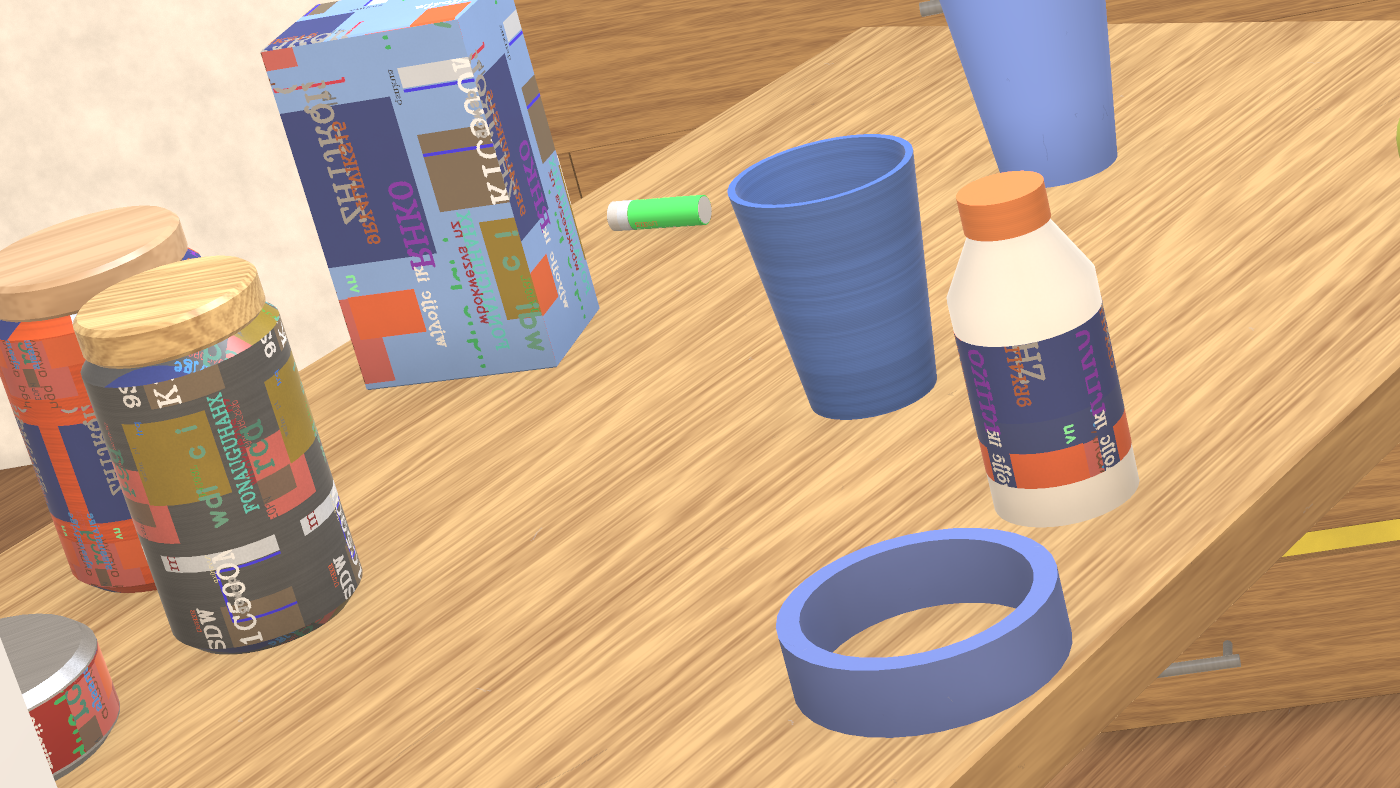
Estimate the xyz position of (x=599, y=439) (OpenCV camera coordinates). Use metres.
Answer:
(-0.040, 0.018, 1.178)

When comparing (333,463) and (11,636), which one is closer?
(11,636)

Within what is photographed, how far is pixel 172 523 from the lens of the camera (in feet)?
3.447

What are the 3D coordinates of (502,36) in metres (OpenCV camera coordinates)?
(-0.084, -0.152, 1.245)

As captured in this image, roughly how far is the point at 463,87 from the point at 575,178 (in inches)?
52.34

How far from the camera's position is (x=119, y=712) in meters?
1.045

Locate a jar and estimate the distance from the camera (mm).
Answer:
(217, 455), 1039 mm

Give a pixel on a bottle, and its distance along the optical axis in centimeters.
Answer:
(1037, 359), 98.3 centimeters

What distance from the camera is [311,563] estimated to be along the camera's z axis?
1.066 m

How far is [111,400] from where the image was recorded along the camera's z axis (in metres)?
1.037

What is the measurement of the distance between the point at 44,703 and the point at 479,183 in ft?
1.074

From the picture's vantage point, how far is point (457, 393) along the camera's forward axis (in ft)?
4.147

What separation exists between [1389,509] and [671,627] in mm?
1532

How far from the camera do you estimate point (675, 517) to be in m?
1.091

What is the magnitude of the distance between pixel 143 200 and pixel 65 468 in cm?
257.3

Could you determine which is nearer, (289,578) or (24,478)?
(289,578)

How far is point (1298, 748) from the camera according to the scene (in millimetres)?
2453

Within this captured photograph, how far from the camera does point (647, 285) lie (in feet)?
4.362

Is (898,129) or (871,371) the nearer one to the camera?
(871,371)
